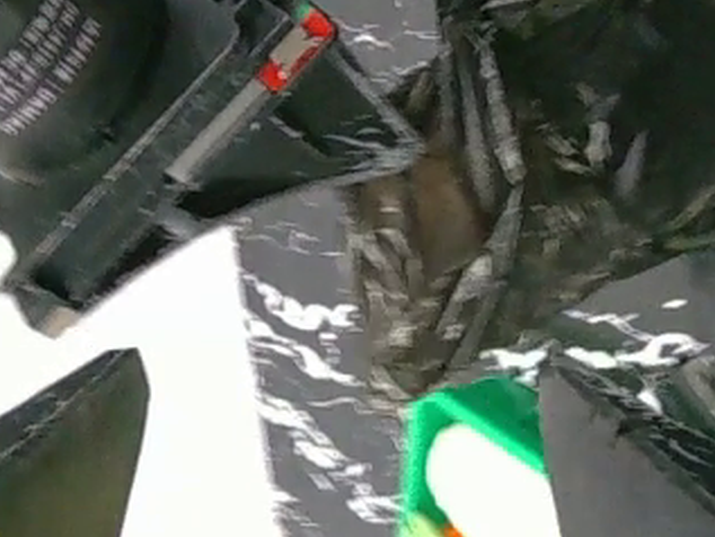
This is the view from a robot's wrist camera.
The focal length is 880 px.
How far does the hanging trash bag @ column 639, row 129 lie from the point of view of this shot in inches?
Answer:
11.1 inches
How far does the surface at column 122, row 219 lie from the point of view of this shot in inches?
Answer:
8.0 inches
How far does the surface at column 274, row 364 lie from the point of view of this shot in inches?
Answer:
29.7 inches
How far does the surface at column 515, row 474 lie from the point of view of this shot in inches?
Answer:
18.1 inches
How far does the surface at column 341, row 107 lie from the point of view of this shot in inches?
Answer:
9.5 inches
